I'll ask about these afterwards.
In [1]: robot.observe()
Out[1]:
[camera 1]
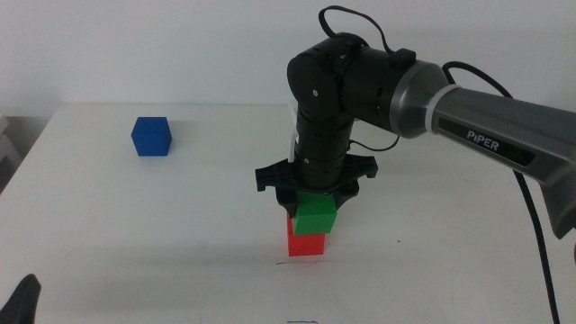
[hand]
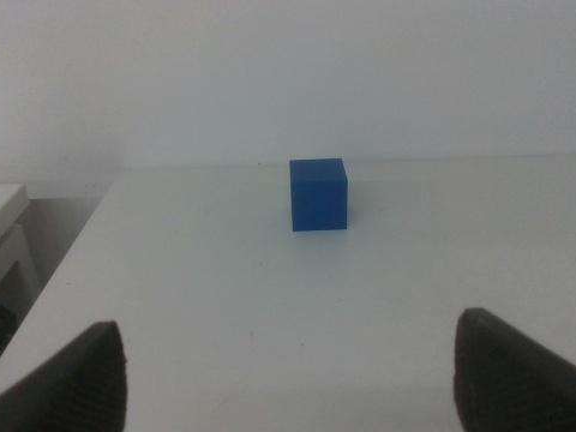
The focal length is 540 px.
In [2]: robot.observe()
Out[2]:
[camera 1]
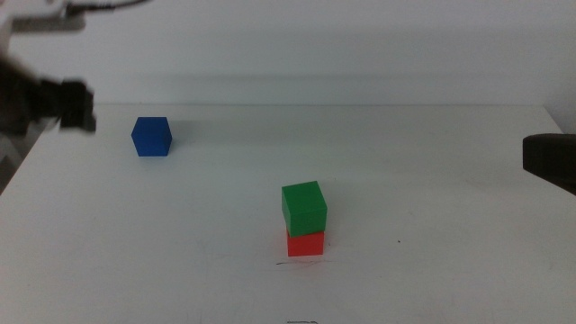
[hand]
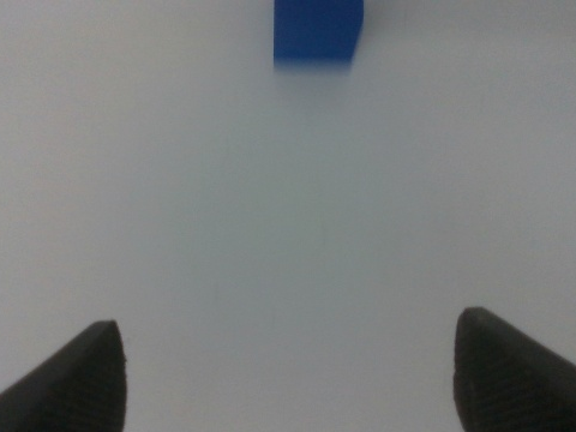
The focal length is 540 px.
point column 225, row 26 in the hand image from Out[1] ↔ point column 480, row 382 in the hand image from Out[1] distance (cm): 53.4
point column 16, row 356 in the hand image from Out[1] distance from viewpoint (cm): 36.7
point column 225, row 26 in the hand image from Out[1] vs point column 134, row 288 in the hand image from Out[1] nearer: point column 134, row 288 in the hand image from Out[1]
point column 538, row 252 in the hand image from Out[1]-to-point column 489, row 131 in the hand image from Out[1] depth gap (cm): 16.2
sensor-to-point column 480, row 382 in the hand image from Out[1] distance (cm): 10.5
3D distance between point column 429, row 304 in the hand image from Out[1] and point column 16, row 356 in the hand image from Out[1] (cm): 29.1
